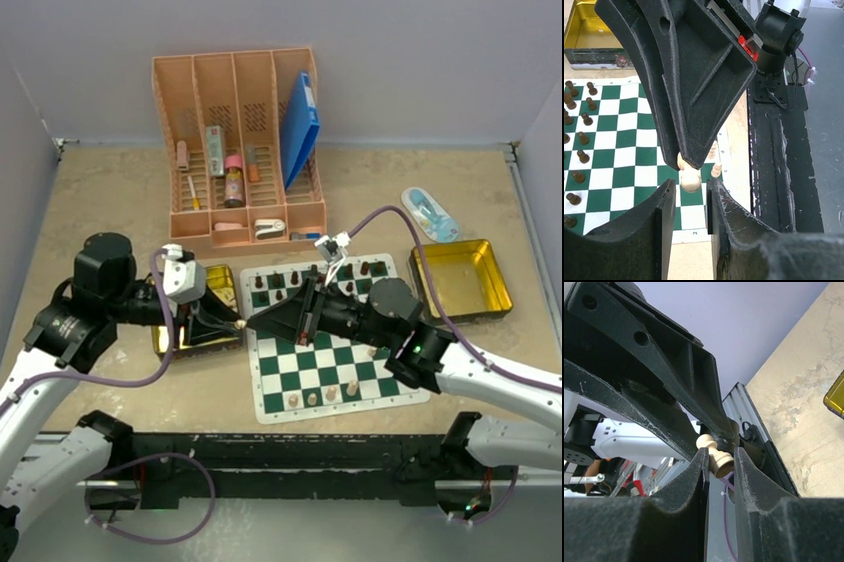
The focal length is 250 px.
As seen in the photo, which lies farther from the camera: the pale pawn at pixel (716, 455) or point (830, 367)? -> point (830, 367)
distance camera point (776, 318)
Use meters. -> approximately 0.628 m
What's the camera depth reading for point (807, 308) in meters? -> approximately 0.618 m
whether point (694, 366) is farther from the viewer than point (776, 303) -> no
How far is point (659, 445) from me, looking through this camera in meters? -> approximately 0.452 m
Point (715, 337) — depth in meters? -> approximately 0.644 m
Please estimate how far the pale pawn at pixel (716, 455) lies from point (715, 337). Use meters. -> approximately 0.555 m
